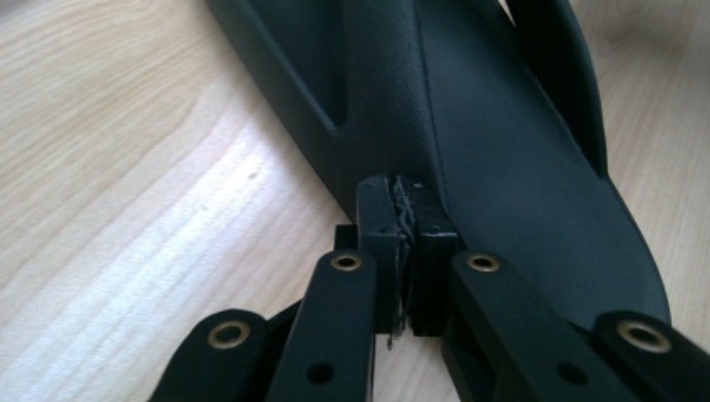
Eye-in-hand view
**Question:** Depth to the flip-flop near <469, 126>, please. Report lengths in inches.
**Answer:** 6.3 in

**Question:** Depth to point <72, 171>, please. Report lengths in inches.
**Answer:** 4.6 in

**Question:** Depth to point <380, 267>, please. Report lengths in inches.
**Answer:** 3.1 in

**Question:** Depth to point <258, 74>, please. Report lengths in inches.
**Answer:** 5.2 in

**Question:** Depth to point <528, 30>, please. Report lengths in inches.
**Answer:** 6.7 in

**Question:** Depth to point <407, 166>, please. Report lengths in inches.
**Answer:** 3.9 in

